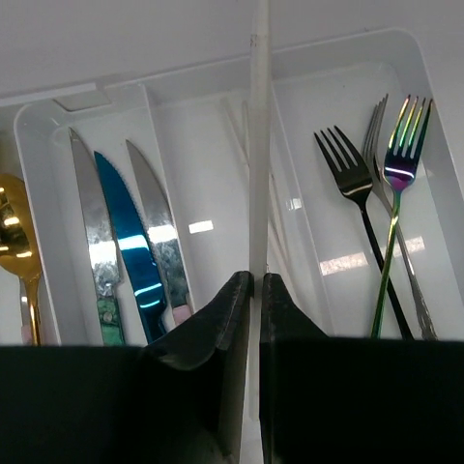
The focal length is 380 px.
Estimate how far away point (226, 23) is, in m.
0.28
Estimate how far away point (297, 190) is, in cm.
26.6
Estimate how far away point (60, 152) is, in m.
0.26
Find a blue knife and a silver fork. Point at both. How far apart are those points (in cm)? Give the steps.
Blue knife: at (133, 246), depth ≈ 25.4 cm
Silver fork: at (370, 144), depth ≈ 25.8 cm
Offset across the image ≈ 17.5 cm
Depth offset = 25.8 − 25.4 = 0.4 cm
Distance = √(offset across the image² + depth offset²) = √(17.5² + 0.4²) = 17.5 cm
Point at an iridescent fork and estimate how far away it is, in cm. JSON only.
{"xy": [402, 159], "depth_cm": 25.6}
